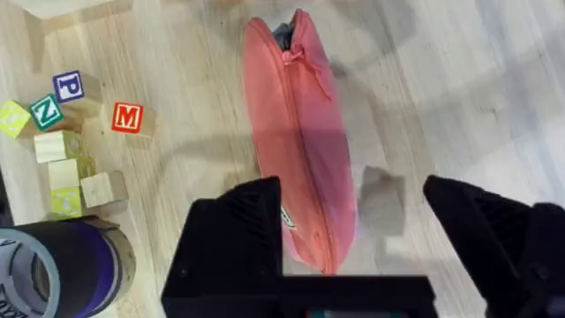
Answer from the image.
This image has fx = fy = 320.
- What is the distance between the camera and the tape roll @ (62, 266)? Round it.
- 25 cm
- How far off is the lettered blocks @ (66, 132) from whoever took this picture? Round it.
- 33 cm
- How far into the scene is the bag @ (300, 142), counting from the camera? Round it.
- 25 cm
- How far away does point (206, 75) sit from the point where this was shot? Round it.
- 35 cm
